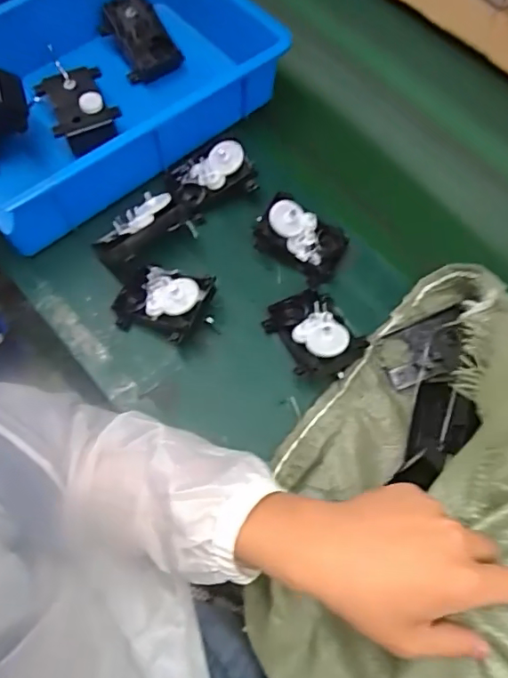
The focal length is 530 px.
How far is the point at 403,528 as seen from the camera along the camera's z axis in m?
0.337

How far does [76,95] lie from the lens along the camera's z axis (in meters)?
0.646

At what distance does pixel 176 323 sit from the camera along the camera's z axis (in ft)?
1.780

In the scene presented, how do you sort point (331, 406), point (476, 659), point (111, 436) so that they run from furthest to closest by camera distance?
point (331, 406) > point (111, 436) > point (476, 659)

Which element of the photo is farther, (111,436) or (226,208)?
(226,208)

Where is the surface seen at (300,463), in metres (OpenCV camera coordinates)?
(0.044, 0.118, 0.514)

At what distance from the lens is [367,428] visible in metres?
0.539

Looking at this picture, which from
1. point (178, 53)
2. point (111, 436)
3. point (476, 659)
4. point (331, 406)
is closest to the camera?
point (476, 659)

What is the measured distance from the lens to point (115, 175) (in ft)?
1.944

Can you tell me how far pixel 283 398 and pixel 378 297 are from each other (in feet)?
0.564

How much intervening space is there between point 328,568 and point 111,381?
0.312 metres

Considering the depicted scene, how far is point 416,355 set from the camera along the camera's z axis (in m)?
0.572

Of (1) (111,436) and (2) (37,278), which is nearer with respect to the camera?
(1) (111,436)

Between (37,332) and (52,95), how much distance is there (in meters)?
0.688

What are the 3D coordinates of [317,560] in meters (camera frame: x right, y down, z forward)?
(0.039, 0.137, 0.337)

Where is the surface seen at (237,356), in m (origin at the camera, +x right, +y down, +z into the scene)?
(-0.017, 0.018, 0.577)

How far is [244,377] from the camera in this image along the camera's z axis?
0.568m

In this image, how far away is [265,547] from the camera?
0.349 meters

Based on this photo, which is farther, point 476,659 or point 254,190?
point 254,190

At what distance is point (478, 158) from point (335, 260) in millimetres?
291

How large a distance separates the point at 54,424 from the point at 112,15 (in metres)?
0.531

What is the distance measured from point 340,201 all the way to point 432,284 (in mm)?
199

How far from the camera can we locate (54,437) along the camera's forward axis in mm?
413
